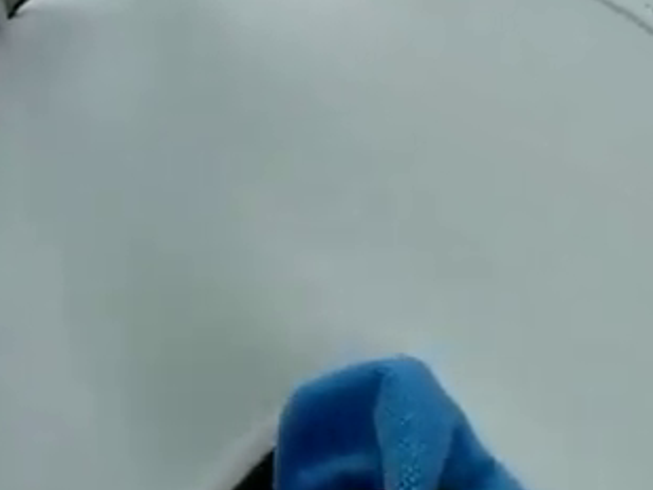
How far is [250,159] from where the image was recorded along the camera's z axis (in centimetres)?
19.5

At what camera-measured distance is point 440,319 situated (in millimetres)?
150

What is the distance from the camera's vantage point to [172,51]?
0.807 feet

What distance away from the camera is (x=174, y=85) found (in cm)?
23.0

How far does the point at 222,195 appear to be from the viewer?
0.623 feet

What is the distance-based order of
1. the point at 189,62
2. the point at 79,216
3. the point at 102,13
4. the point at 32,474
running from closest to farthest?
the point at 32,474 < the point at 79,216 < the point at 189,62 < the point at 102,13

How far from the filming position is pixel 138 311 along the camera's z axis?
0.575ft

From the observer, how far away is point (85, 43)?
0.283m

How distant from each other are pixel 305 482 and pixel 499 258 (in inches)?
4.07

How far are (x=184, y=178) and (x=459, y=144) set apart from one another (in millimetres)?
123

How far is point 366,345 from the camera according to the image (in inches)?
5.97

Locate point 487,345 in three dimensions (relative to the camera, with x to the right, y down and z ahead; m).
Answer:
(0.055, 0.034, 0.143)

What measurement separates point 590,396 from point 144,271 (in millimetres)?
183

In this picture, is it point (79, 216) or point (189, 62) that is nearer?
point (79, 216)

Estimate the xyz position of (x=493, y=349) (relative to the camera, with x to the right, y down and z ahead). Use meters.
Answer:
(0.057, 0.035, 0.142)

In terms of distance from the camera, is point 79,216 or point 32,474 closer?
point 32,474

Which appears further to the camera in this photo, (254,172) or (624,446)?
(254,172)

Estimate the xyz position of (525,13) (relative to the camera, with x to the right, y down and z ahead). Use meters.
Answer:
(0.106, -0.135, 0.211)

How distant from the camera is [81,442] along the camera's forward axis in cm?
15.7

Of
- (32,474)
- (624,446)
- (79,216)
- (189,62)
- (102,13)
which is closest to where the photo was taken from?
(624,446)

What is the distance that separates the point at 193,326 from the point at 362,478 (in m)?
0.090

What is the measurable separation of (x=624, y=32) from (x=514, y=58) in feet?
0.273

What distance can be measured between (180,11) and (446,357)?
0.904 feet
